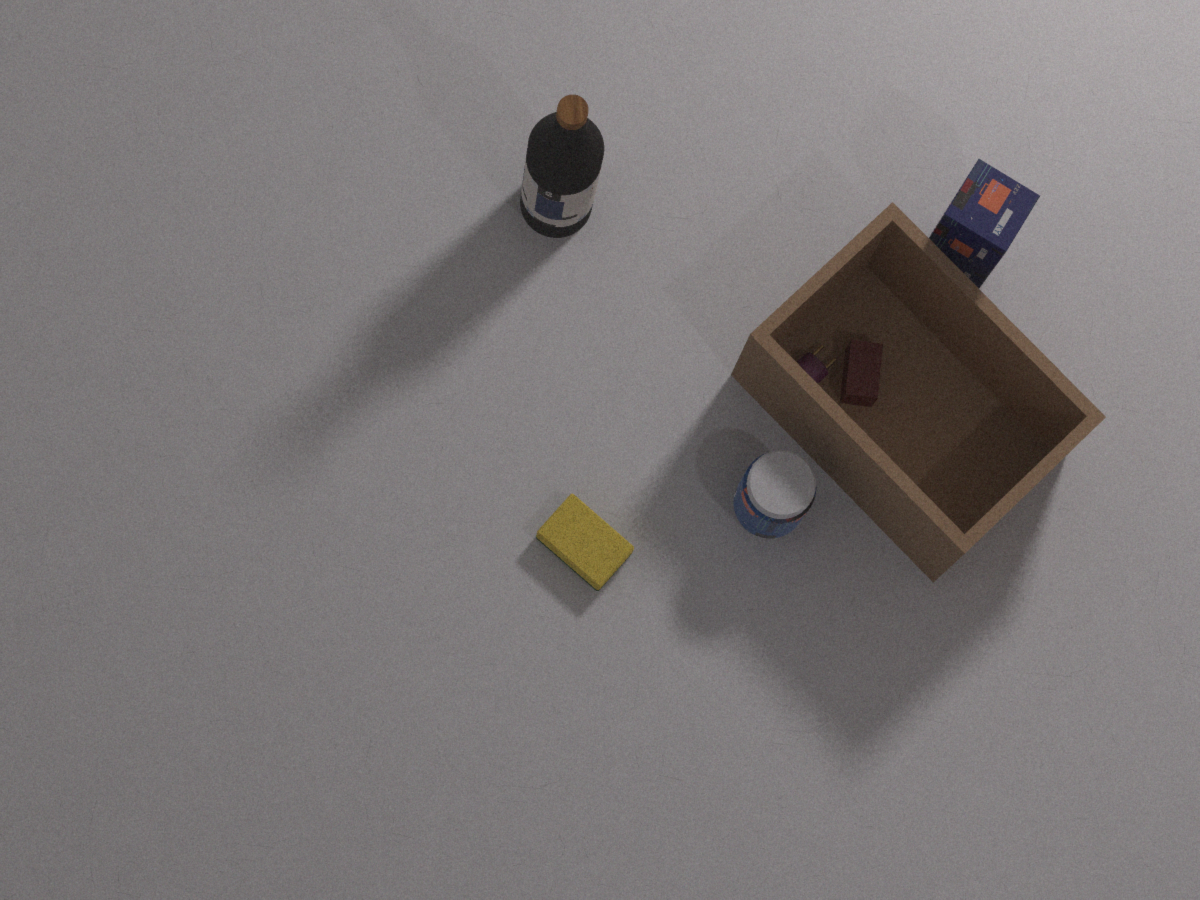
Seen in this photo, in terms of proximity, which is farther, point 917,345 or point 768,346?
point 917,345

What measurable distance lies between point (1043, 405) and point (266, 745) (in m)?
0.853

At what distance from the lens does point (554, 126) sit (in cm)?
275.8

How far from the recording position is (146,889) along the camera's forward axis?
2.831 metres

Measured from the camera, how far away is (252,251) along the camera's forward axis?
9.762 ft

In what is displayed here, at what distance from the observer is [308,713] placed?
2878 mm

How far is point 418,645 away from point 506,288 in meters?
0.386

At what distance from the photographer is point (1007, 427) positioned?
2987mm

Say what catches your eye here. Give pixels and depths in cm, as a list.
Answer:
- jar [775, 494]: 284.6 cm
- bottle [562, 170]: 280.3 cm

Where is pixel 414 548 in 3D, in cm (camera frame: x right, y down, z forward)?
(-18.9, 10.0, 292.1)

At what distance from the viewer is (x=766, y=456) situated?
2.853 meters

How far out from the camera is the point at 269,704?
2.878 m

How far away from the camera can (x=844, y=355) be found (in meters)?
2.992

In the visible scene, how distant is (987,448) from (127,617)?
90.0 cm

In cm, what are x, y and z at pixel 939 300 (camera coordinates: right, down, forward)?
(34.5, -15.2, 291.4)

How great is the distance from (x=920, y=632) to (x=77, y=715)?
85.7 cm
